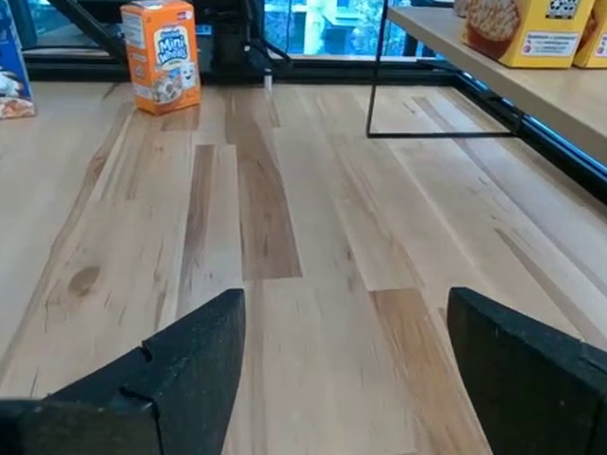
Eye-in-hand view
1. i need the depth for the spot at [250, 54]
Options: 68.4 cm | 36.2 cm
68.4 cm
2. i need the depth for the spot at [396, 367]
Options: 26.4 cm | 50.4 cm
26.4 cm
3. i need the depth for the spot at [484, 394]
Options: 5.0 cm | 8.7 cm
8.7 cm
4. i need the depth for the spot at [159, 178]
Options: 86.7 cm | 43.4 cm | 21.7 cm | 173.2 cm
43.4 cm
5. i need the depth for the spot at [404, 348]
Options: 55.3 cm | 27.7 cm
27.7 cm
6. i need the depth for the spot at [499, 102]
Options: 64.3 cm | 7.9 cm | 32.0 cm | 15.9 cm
64.3 cm
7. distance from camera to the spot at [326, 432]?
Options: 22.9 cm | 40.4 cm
22.9 cm
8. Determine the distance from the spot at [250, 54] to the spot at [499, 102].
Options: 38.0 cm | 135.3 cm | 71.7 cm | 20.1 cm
38.0 cm
